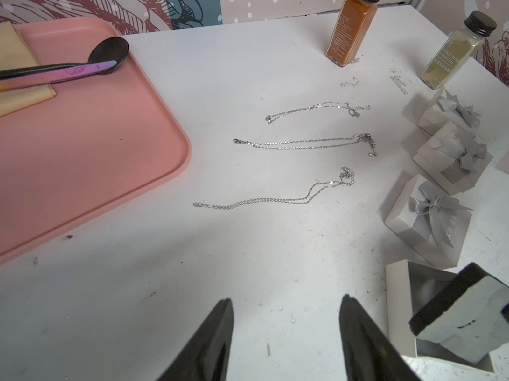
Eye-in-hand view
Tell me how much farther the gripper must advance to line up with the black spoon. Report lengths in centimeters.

approximately 24.4 centimetres

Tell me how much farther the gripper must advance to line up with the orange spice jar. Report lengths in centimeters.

approximately 33.7 centimetres

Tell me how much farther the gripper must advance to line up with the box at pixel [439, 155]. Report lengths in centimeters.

approximately 20.3 centimetres

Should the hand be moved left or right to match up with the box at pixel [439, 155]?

right

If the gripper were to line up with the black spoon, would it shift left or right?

left

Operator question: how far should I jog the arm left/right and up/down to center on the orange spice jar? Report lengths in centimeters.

right: 9.9 centimetres / up: 14.0 centimetres

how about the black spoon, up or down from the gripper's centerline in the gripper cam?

up

